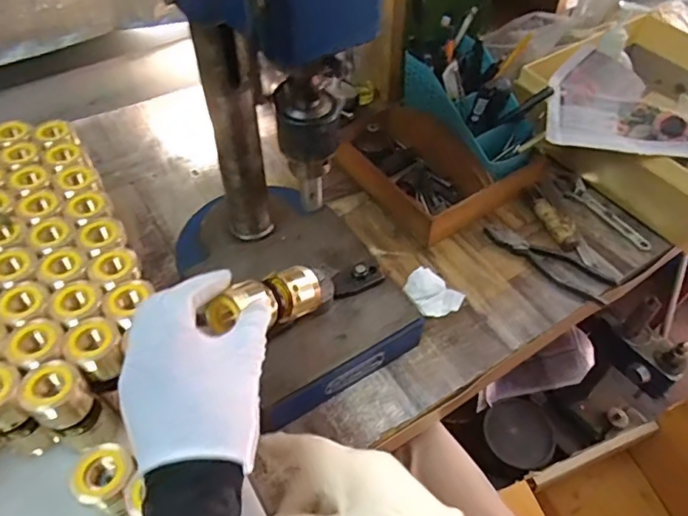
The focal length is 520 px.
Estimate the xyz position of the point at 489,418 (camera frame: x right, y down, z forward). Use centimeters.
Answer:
(31.6, 34.8, 110.6)

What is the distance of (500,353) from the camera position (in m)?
0.522

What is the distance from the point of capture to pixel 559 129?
58.3 cm

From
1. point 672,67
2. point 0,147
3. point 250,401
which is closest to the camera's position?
point 250,401

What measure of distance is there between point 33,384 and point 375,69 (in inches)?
22.23

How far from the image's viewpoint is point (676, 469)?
2.582 feet

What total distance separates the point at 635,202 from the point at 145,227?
23.31 inches

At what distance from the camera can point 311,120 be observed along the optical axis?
1.091 ft

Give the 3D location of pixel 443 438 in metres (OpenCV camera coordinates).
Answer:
(0.119, 0.216, 0.613)

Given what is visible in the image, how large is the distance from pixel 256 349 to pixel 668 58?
77.2 centimetres

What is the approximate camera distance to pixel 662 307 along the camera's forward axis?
2.997 ft

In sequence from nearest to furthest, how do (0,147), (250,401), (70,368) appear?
(250,401) < (70,368) < (0,147)

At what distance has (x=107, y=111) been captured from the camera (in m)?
0.764

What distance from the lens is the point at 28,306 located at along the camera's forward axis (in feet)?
1.461

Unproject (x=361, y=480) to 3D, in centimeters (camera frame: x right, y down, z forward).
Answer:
(1.3, 15.5, 36.1)

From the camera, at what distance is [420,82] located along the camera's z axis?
2.080ft

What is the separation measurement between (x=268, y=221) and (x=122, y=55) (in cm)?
39.4

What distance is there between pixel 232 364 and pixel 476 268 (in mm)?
344

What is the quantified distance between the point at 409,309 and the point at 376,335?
42 mm

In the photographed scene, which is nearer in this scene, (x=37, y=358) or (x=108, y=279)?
(x=37, y=358)

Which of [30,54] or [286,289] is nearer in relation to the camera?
[286,289]

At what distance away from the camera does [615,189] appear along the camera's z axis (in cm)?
63.5
